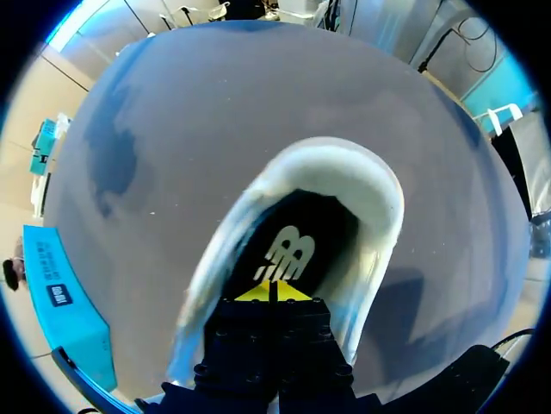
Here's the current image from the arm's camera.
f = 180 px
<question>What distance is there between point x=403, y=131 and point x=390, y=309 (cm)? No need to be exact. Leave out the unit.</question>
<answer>20</answer>
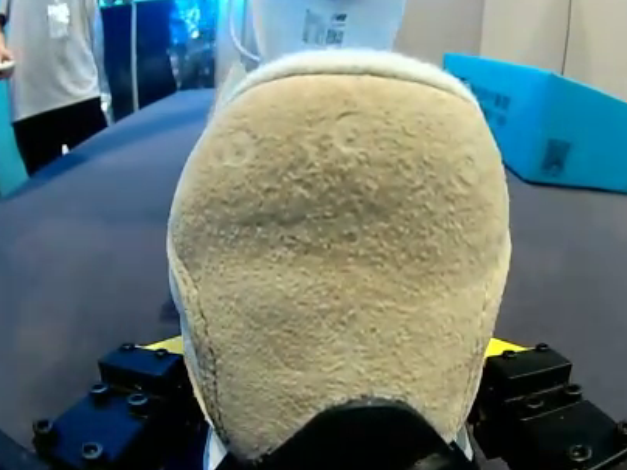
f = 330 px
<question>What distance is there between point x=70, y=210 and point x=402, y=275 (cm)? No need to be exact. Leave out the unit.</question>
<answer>31</answer>
